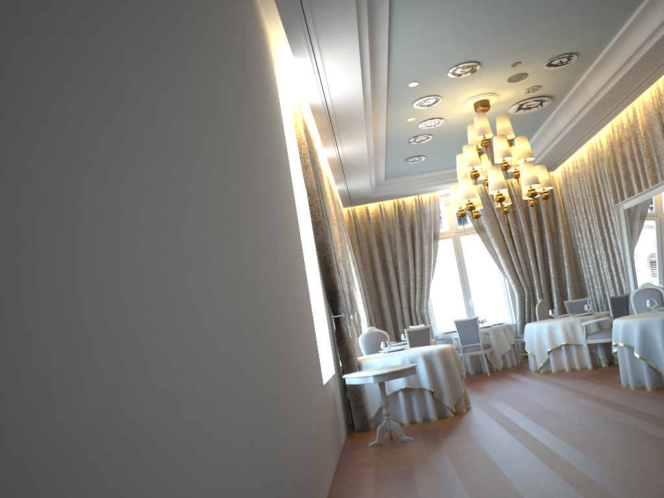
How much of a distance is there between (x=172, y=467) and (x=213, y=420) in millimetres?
434

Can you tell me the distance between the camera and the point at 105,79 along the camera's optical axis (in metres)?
1.60

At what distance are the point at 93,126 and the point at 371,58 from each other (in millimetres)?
5507

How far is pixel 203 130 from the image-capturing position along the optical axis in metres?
2.59

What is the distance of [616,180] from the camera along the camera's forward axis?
10.4 metres

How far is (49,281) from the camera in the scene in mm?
1156

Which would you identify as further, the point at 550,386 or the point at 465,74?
the point at 550,386

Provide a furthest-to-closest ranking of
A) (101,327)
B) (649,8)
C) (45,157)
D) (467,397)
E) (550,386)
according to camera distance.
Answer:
(550,386)
(467,397)
(649,8)
(101,327)
(45,157)

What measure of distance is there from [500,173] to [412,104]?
5.45ft

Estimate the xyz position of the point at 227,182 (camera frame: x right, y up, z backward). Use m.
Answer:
(-0.53, 0.33, -2.89)

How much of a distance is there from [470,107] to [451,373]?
409 cm

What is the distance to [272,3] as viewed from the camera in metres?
5.75

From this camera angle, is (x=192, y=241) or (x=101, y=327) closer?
(x=101, y=327)

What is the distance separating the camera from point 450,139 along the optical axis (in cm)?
1045

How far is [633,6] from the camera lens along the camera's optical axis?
6527 millimetres

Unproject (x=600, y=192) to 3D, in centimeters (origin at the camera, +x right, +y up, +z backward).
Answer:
(525, 110, -1126)

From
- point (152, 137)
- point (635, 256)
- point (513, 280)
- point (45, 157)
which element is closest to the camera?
point (45, 157)

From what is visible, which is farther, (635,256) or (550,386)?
(635,256)

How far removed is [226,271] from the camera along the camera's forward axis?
258cm

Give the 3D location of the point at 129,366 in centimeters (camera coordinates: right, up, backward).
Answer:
(-51, -29, -145)

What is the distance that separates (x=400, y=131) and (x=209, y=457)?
822 centimetres

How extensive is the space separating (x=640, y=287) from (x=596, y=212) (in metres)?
3.53

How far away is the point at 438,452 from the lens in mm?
5359
